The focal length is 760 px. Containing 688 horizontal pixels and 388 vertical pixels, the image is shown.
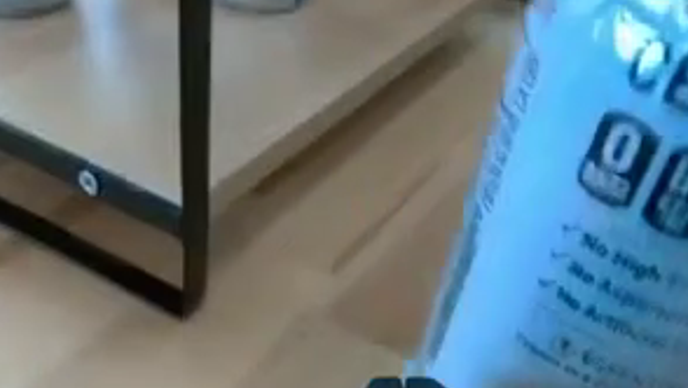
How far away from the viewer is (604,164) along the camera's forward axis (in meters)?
0.09

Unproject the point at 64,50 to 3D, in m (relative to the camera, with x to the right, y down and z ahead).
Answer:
(-0.101, -0.051, 0.281)

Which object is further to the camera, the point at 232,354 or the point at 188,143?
the point at 232,354

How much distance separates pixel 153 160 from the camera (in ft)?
0.76

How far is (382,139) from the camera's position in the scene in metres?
0.35

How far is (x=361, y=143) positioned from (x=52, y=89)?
14.0 cm

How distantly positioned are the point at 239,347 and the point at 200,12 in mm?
103

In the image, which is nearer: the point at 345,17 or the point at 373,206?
the point at 373,206

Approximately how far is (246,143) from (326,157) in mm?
85

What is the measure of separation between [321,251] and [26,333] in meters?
0.10

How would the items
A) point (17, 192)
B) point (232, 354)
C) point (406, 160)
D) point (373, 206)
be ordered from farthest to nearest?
point (406, 160), point (373, 206), point (17, 192), point (232, 354)

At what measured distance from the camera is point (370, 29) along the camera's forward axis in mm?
347

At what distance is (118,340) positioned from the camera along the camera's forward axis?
0.741 feet

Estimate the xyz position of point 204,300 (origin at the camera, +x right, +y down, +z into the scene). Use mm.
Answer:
(-46, 35, 247)

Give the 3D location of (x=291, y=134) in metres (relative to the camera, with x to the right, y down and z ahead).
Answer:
(-0.018, -0.020, 0.262)

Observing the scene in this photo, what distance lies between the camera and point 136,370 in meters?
0.22

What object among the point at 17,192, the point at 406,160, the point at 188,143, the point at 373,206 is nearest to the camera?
the point at 188,143

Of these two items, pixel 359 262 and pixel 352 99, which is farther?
pixel 352 99

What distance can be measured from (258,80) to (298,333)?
0.10m

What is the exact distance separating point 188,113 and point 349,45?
0.15 metres

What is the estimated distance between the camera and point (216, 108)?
0.26 metres

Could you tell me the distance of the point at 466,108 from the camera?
1.294 feet

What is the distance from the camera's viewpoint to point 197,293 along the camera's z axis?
0.777ft
